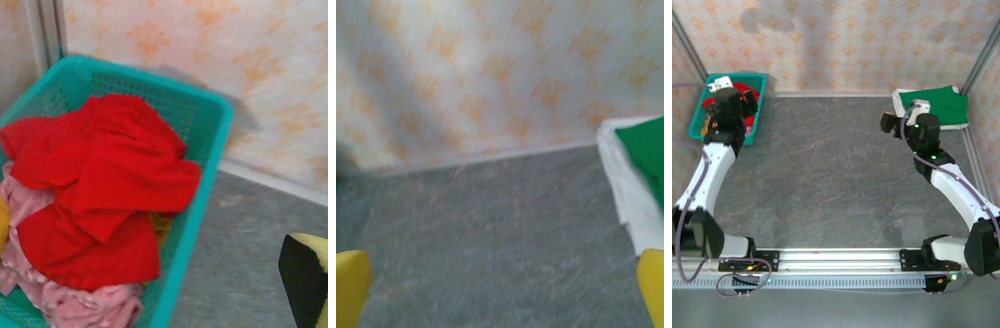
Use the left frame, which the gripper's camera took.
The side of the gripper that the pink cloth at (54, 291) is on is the left.
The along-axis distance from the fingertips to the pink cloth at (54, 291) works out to 14.4 centimetres.
